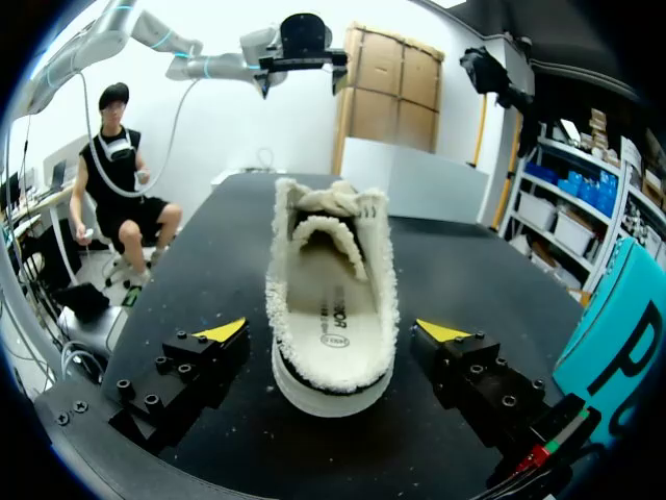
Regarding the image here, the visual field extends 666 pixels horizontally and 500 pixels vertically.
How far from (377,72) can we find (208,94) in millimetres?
1205

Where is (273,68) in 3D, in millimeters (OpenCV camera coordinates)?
(-92, -274, 245)

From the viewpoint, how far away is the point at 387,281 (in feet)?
0.43

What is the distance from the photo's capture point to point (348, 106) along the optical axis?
1260mm

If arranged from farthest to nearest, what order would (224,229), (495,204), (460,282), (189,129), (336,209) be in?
1. (495,204)
2. (189,129)
3. (224,229)
4. (460,282)
5. (336,209)

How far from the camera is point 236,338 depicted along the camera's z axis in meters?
0.09

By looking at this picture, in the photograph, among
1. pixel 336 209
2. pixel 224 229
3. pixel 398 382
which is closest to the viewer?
pixel 398 382

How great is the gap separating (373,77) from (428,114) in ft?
1.75

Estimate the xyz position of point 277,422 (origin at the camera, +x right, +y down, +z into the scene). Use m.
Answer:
(-0.032, 0.101, 0.095)

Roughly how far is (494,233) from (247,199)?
60.3 cm

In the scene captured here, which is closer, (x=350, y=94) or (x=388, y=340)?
(x=388, y=340)

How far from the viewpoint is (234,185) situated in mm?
528

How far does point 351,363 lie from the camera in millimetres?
109

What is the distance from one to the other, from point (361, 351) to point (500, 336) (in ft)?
0.54

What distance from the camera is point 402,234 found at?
14.15 inches

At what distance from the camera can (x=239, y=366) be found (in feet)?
0.30

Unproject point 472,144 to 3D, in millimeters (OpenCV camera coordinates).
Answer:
(1319, -973, 1613)

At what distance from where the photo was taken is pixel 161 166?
1252 millimetres

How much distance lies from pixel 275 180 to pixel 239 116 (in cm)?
108.6

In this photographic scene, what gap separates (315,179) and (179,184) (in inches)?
54.37

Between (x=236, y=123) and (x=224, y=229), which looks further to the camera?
(x=236, y=123)

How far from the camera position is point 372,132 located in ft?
4.52

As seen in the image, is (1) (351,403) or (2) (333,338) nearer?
(1) (351,403)
